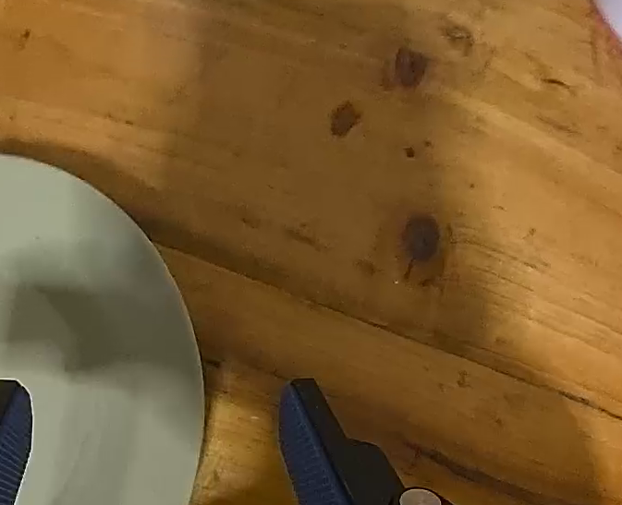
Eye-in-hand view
From this vantage point, how far off is the point at (x=467, y=145)?
19.5 centimetres.
Tell me how far into the scene the point at (x=56, y=186) sits, measured from the camera.
About 15.0 centimetres.
Work out which of the point at (x=198, y=41) and the point at (x=153, y=402) is closer to the camera.
The point at (x=153, y=402) is nearer the lens.
Estimate the distance between the camera and the point at (x=249, y=13).
The point at (x=249, y=13) sits about 20.1 centimetres away.
Find which of the point at (x=549, y=25) and the point at (x=87, y=21) lies farther from the camera.
I think the point at (x=549, y=25).
